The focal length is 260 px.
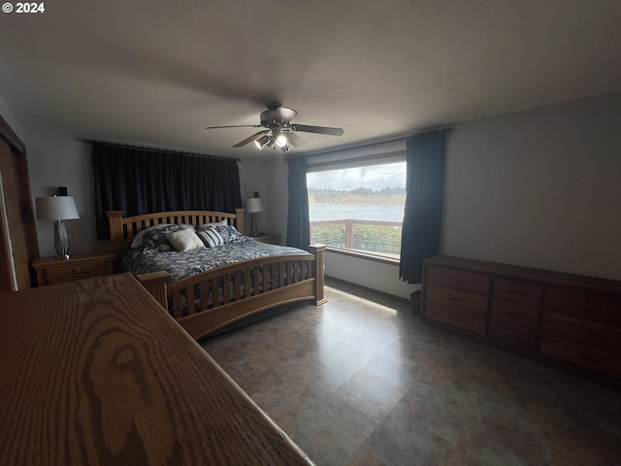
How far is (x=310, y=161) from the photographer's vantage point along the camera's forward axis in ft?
14.3

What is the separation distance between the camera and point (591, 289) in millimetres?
1851

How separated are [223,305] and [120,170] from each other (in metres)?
2.47

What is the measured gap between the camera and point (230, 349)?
2.32 metres

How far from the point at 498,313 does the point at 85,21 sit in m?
3.35

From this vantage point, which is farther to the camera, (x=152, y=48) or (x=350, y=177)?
(x=350, y=177)

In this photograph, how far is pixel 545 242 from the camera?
7.57ft

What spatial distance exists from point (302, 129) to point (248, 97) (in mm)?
478

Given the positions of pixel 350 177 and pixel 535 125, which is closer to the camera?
pixel 535 125

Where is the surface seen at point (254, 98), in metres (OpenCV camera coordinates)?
(-0.44, -1.06, 2.03)

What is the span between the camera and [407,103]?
7.15 ft

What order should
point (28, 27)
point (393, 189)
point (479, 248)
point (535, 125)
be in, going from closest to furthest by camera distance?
point (28, 27) → point (535, 125) → point (479, 248) → point (393, 189)

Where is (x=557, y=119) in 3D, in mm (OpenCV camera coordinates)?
(2085, -955, 2176)

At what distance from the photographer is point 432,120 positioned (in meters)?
2.66

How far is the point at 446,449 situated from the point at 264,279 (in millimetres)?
1942

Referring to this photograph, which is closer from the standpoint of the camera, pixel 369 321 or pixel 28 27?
pixel 28 27

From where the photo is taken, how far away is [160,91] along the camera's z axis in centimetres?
191

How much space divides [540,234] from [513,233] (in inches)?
7.7

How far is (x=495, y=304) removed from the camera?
7.48 ft

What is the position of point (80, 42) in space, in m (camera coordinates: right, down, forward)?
(-1.19, -0.98, 1.33)

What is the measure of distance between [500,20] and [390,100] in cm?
94

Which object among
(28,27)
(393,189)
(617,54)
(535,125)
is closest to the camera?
(28,27)

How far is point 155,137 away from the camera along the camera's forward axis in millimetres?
3264
